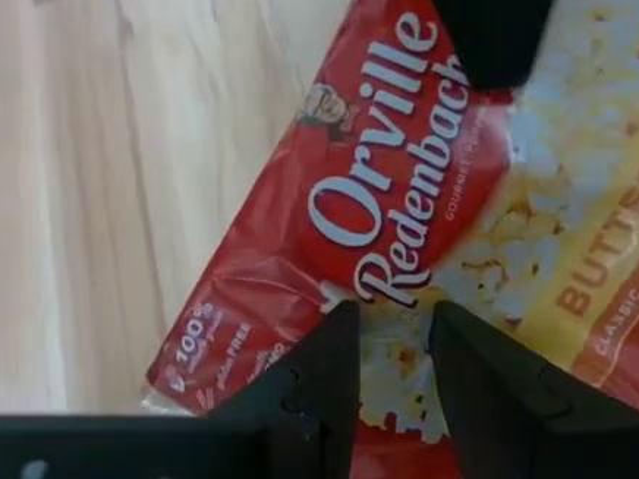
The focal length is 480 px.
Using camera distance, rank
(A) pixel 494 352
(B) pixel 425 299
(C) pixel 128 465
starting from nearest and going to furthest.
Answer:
(C) pixel 128 465, (A) pixel 494 352, (B) pixel 425 299

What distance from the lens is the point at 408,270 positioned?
97 mm

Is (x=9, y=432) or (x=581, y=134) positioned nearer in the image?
(x=9, y=432)

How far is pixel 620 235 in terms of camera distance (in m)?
0.088

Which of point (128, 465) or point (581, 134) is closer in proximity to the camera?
point (128, 465)

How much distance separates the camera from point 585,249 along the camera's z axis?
3.51 inches

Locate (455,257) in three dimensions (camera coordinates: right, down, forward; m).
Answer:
(0.028, 0.004, 0.095)

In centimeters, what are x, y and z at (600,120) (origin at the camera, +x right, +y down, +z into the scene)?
(5.6, -2.4, 9.1)

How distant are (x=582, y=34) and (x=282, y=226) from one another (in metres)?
0.073

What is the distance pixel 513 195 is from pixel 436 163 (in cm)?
1.7

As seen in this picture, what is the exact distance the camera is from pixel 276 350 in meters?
0.101

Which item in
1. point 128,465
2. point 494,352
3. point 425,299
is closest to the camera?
point 128,465

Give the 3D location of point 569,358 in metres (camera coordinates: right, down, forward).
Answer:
(0.048, 0.023, 0.088)

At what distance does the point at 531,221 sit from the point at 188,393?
0.292 ft

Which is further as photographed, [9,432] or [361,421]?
[361,421]

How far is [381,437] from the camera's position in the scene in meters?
0.094

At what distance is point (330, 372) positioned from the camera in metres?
0.071

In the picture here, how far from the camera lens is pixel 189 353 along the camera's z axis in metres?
0.118

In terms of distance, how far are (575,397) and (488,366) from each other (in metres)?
0.013

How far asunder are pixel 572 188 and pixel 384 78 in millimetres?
44

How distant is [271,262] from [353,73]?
1.73 inches

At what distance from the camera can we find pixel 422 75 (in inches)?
3.82

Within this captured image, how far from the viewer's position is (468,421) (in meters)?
0.079
